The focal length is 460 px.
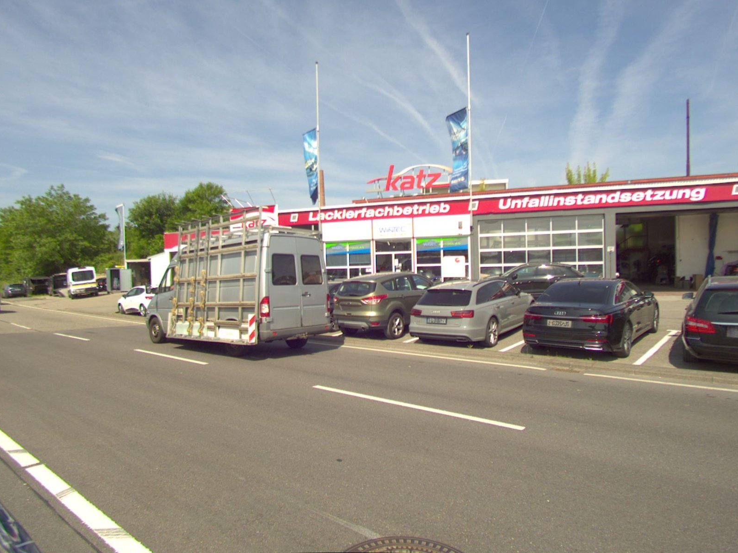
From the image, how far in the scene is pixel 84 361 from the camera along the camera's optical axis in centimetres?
900

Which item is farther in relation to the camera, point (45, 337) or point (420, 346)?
point (45, 337)

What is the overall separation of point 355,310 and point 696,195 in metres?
17.0

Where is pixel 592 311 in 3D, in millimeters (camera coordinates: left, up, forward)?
(-4063, -625, 8560)

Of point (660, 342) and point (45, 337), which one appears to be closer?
point (660, 342)

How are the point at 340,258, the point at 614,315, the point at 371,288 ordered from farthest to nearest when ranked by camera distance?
the point at 371,288
the point at 340,258
the point at 614,315

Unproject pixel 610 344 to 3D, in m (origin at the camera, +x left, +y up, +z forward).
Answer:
(-4.33, -1.18, 8.44)

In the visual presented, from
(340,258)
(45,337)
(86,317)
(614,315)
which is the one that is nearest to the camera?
(614,315)

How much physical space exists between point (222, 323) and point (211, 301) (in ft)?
1.97

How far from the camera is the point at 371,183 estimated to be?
29.2m

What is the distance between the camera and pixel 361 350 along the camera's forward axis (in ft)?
34.3

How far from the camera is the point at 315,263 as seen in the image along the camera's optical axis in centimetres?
1037

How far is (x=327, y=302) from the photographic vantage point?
878 centimetres

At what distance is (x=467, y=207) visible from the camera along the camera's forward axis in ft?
71.0

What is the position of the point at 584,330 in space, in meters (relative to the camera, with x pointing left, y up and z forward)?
(-3.90, -0.95, 8.50)

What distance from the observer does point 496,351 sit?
30.8 feet

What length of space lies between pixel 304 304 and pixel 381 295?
12.3ft

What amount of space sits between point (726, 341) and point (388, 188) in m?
22.8

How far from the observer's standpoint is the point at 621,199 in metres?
19.8

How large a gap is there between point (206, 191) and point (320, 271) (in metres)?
42.6

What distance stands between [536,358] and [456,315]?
1.95m

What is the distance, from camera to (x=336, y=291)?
9016mm

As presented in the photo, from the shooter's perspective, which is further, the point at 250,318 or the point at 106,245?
the point at 106,245
